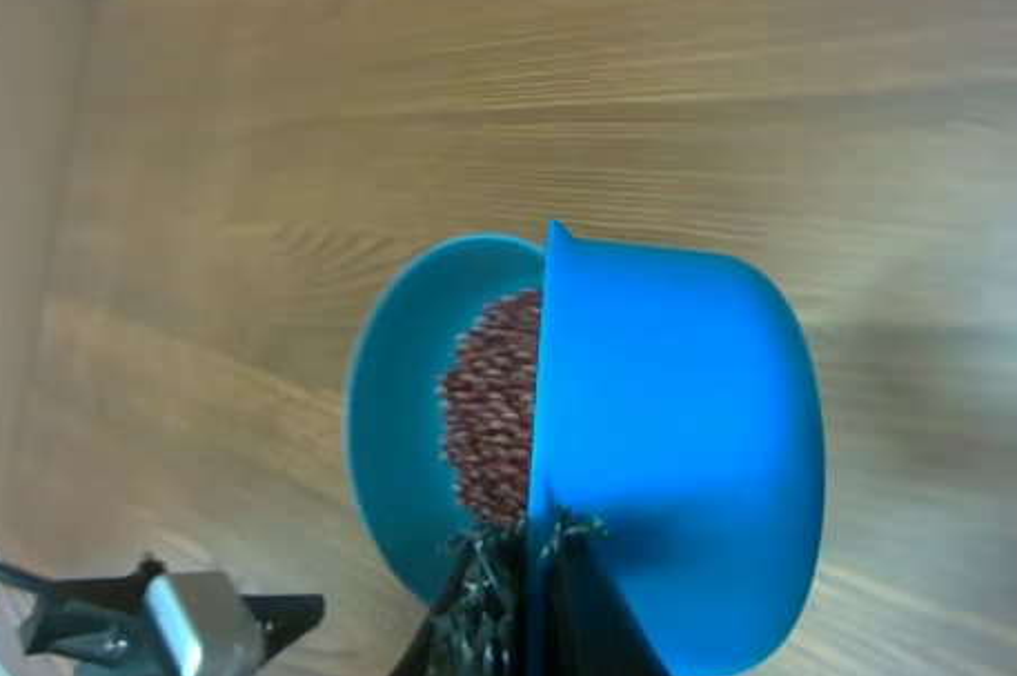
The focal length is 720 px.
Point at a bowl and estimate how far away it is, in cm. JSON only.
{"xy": [477, 267], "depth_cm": 35.3}
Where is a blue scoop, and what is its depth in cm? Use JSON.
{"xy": [679, 452], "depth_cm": 10.0}
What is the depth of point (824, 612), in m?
0.317
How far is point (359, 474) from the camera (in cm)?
35.8
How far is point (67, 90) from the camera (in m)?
0.857
